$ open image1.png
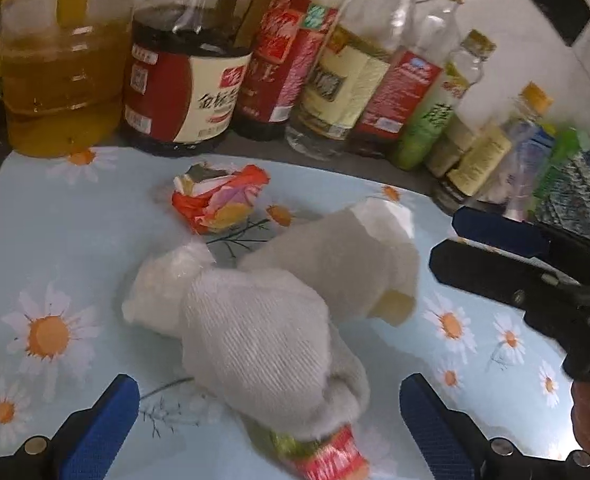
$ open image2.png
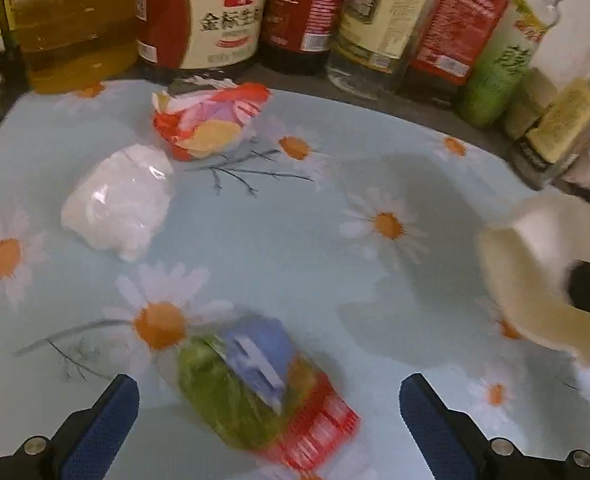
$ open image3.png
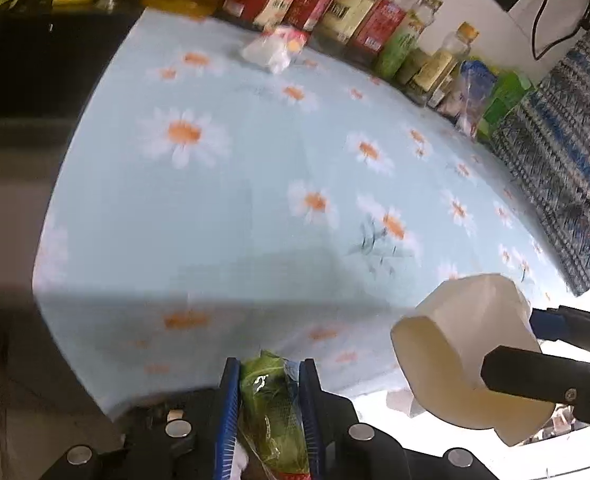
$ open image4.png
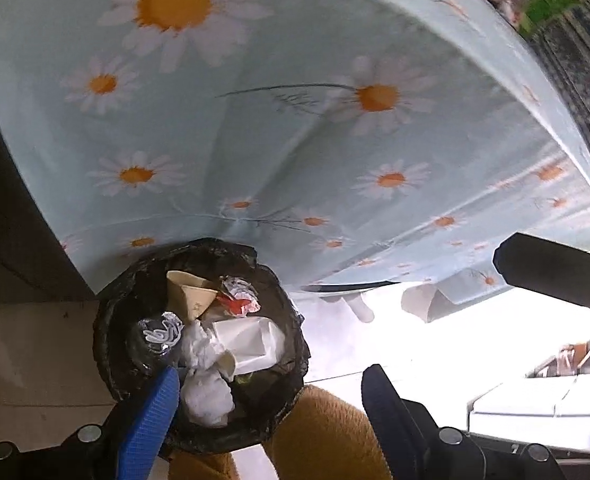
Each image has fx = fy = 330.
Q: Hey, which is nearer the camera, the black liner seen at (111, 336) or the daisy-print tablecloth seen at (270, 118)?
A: the daisy-print tablecloth
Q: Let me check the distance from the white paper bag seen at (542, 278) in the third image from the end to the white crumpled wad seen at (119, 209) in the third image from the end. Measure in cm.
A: 17.4 cm
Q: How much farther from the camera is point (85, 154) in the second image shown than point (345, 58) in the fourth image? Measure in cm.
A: 4.5 cm
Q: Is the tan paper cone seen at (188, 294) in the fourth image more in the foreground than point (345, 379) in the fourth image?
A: yep
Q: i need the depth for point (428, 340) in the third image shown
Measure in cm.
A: 12.3 cm
